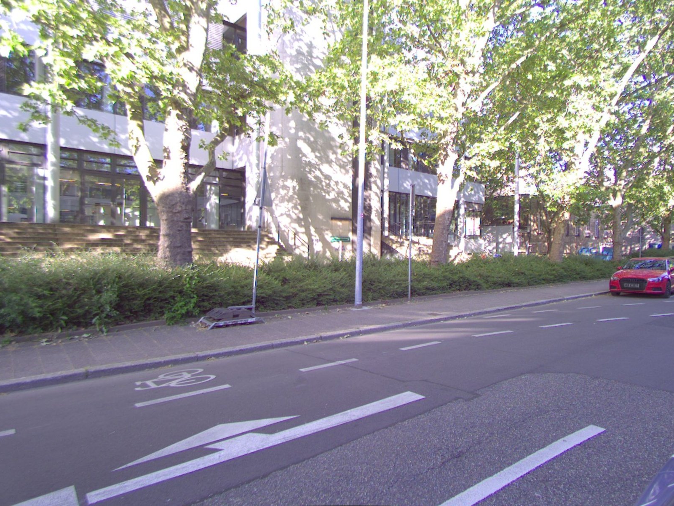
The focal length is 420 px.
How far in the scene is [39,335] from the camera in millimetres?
6679

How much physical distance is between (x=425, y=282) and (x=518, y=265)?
267 inches

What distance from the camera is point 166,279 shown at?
7918 mm

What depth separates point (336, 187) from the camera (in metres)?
20.4

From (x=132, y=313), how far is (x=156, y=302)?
46cm

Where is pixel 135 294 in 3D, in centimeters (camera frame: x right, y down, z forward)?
(-362, 72, 764)

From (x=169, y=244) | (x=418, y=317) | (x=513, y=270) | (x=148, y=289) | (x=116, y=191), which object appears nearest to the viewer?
(x=148, y=289)

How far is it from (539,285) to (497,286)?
298 cm

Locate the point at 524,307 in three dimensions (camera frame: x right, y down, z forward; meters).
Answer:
(5.34, 1.49, 11.78)

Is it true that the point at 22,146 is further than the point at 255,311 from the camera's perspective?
Yes

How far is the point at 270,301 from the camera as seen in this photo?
9321mm

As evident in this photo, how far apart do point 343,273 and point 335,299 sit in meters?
1.07

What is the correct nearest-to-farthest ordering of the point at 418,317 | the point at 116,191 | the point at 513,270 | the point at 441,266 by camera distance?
the point at 418,317 < the point at 441,266 < the point at 513,270 < the point at 116,191

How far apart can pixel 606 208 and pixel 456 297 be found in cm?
4631

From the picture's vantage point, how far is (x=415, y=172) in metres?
31.1

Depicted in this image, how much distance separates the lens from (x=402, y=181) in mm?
30296

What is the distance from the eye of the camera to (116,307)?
7709 millimetres

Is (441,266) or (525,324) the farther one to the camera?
(441,266)

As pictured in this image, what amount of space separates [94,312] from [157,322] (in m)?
1.01

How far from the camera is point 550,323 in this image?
8.72m

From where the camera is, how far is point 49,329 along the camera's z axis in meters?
6.86

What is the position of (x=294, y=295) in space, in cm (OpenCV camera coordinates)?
(-102, 97, 1002)

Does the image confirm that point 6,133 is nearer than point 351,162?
Yes
